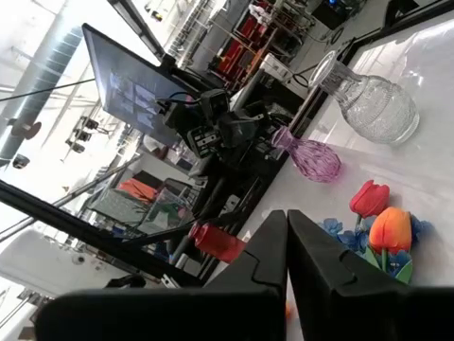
Moving the pink vase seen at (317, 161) which way, left or right, would make it less off-centre in the picture?
A: left
B: right
A

Suppose the pink vase is slid to the left in the camera's view while the gripper stays still. Relative to the gripper, is the pink vase moving away from it or toward it?
A: toward it
B: away from it
A

